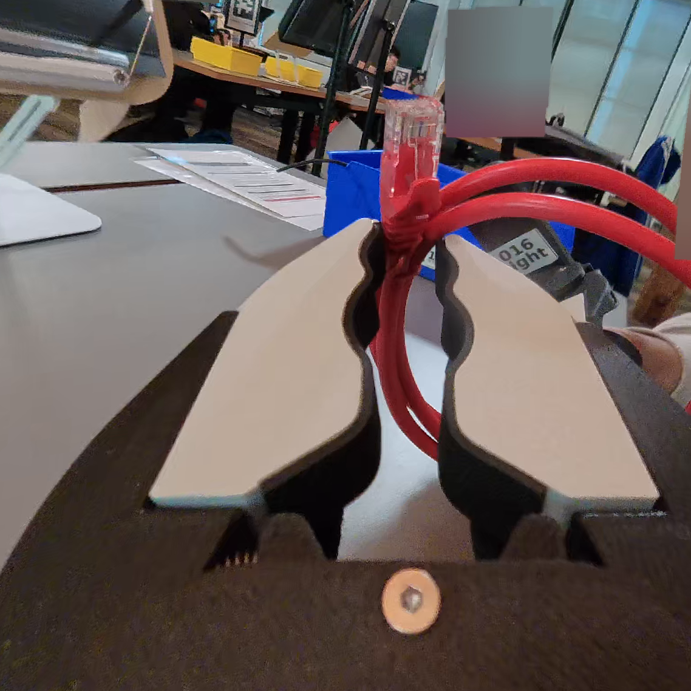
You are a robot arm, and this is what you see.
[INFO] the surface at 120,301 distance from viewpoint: 382 millimeters
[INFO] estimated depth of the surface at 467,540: 259 millimeters
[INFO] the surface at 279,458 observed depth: 74 millimeters
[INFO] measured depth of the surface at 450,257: 109 millimeters
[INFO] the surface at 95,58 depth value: 388 millimeters
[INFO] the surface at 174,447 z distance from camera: 78 millimeters
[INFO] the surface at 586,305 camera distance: 234 millimeters
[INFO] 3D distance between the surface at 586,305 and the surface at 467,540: 133 millimeters
